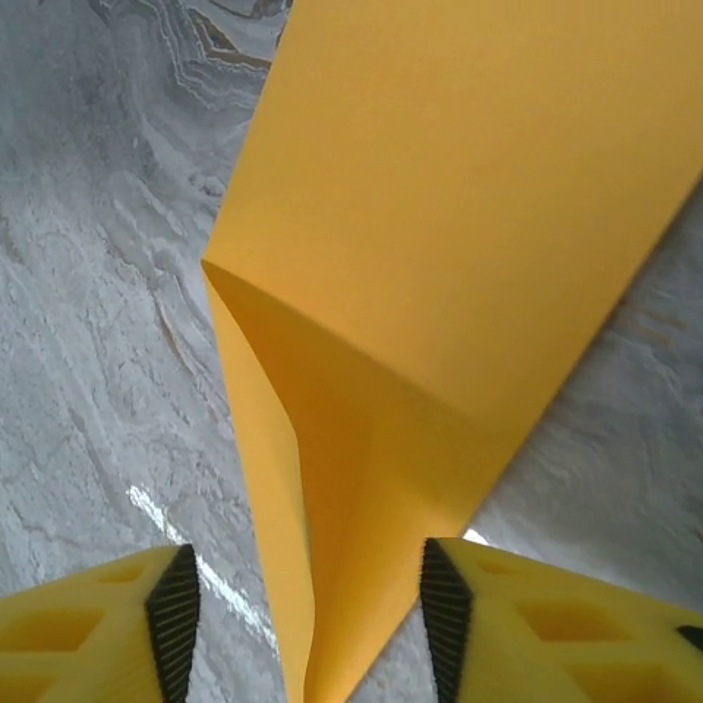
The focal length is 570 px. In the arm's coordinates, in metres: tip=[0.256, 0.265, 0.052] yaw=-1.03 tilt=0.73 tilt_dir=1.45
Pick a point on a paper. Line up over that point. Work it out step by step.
Paper: at (463, 172)
Where the gripper would land: (411, 509)
Error right in the image ≈ 0.013 m
Error up in the image ≈ 0.070 m
Image right, in the arm's axes = (cos(yaw), sin(yaw)) = (cos(-1.03), sin(-1.03)) = (0.515, -0.857)
Image up, in the arm's axes = (-sin(yaw), cos(yaw)) = (0.857, 0.515)
Move = error right · image right + error up · image up = 0.013 · (0.515, -0.857) + 0.070 · (0.857, 0.515) = (0.067, 0.025) m
Goal = tip + move = (0.256, 0.265) + (0.067, 0.025) = (0.323, 0.290) m
Length of the move = √(0.067² + 0.025²) = 0.072 m
Already lined up (within 0.02 m)? 0.072 ≥ 0.02, so no
